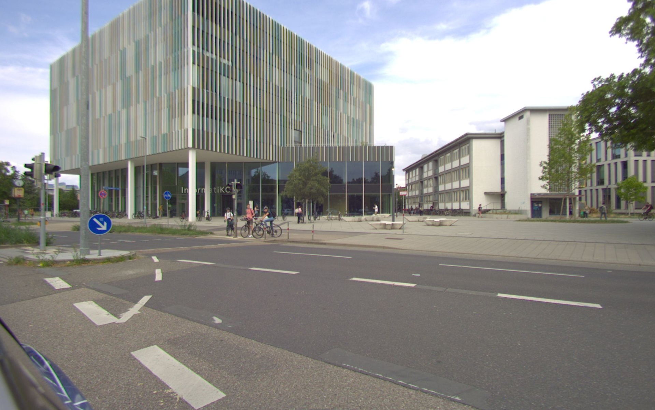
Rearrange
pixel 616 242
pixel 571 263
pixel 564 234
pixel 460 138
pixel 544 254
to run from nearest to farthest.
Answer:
1. pixel 571 263
2. pixel 544 254
3. pixel 616 242
4. pixel 564 234
5. pixel 460 138

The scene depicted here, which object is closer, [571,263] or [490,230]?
[571,263]

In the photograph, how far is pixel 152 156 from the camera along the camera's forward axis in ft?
141

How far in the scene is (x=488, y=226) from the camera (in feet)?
72.5

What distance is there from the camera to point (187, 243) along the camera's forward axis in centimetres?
1663

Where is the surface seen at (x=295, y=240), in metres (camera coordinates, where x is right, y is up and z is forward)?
(-1.30, -1.73, 16.81)

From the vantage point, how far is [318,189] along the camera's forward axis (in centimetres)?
2957

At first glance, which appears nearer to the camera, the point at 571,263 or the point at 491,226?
the point at 571,263

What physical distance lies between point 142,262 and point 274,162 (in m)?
40.5

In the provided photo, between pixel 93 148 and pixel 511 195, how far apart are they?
60937 mm

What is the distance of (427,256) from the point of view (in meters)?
11.1

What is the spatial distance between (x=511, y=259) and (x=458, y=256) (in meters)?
1.59

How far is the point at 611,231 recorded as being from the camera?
17.3 meters

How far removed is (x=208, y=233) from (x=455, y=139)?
137 feet

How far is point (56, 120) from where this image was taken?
6207cm

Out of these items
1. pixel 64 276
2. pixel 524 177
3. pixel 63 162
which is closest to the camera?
pixel 64 276

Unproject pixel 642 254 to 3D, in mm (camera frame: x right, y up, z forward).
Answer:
(10092, -1558, 10728)

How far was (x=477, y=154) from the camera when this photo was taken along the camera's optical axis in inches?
1867

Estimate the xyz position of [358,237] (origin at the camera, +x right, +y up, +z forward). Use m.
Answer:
(1.83, -1.69, 17.49)

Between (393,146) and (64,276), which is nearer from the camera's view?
(64,276)

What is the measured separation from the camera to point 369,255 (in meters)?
11.7

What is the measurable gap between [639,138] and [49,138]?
82.2 m

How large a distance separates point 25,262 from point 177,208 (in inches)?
1697
